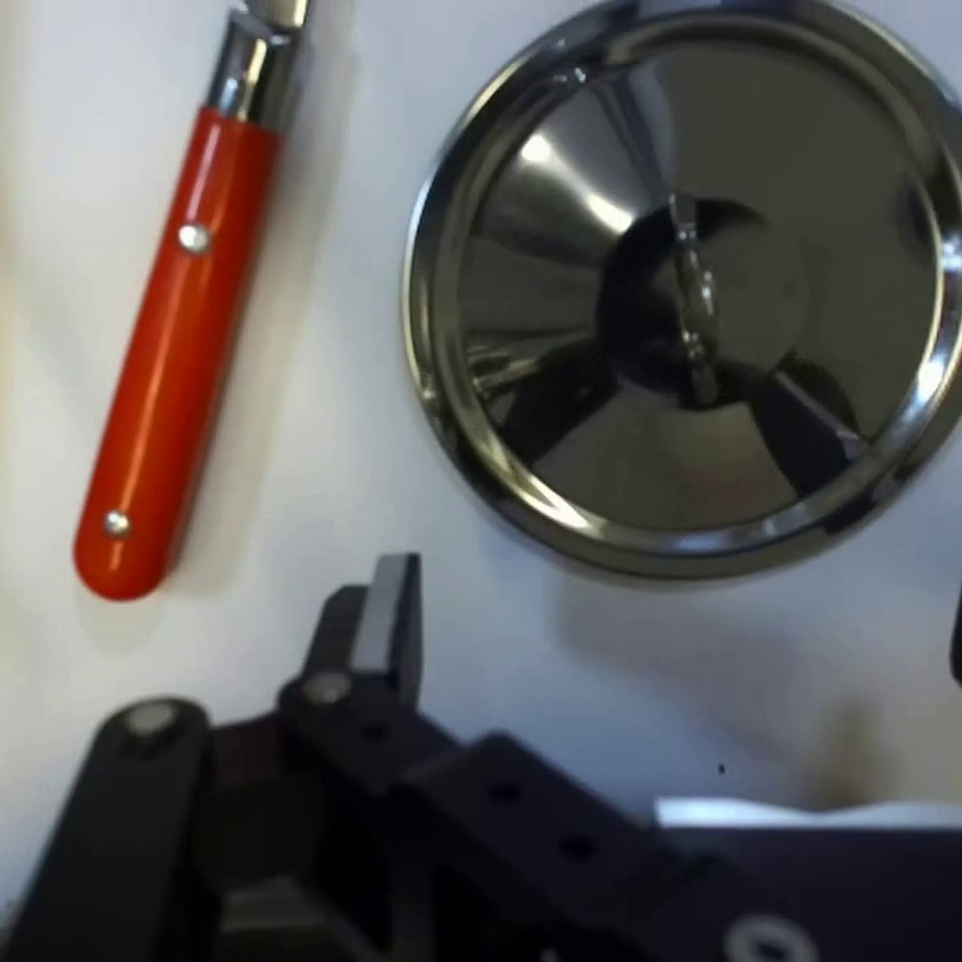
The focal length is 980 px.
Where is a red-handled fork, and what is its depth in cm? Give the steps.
Location: (179, 360)
Opposite edges: (147, 283), (244, 309)
Size in the image = √((244 - 147)² + (309 - 283)²) = 100 px
Real size ≈ 1.6 cm
Depth = focal length × real size / size in the image = 980 × 1.6 / 100 = 15.7 cm
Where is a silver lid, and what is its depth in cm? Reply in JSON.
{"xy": [700, 282], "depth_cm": 16.6}
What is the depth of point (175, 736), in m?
0.103
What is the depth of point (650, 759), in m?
0.197
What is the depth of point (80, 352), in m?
0.176
